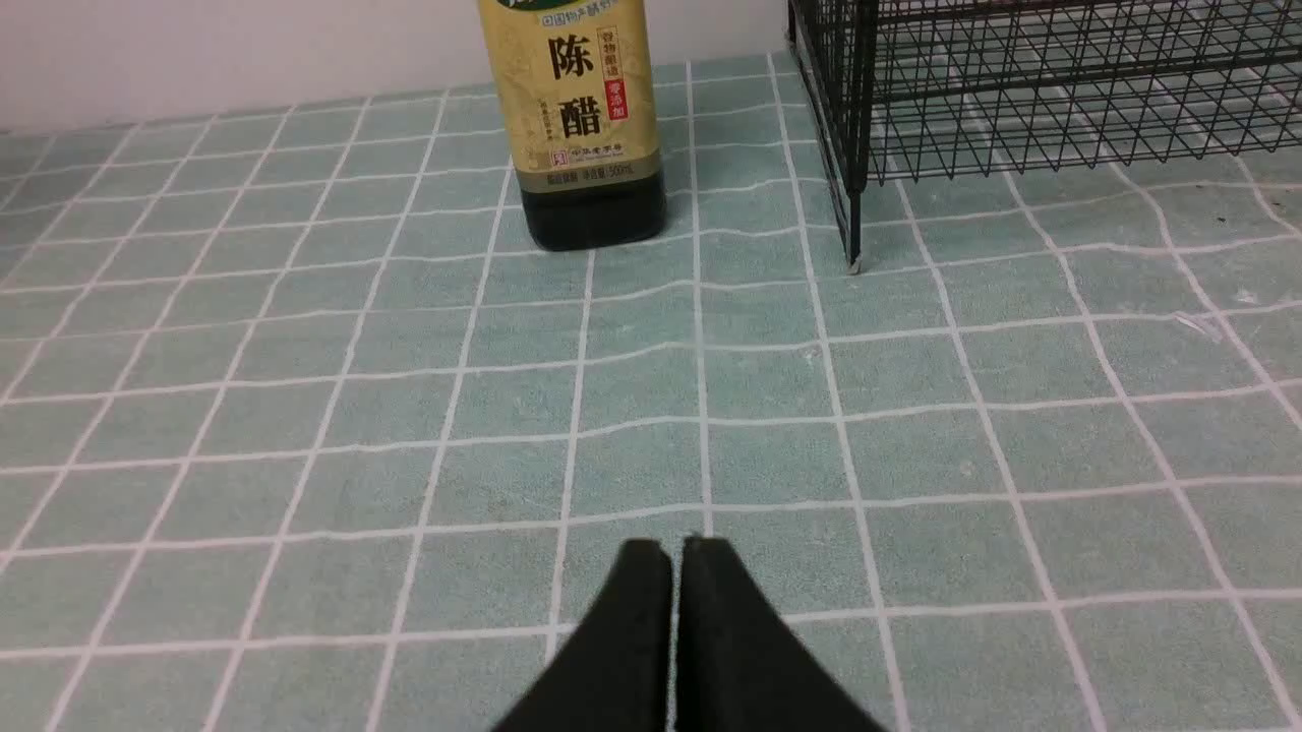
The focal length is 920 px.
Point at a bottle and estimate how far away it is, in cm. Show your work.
Pixel: (567, 44)
Edge pixels: (507, 127), (654, 110)
Size in the image = √((654 - 507)² + (127 - 110)²) = 148 px
Physical size ≈ 5.9 cm
Distance = focal length · physical size / size in the image = 920 · 5.9 / 148 = 36.7 cm
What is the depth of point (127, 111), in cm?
56.8
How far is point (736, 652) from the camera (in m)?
0.086
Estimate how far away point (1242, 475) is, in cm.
27.9
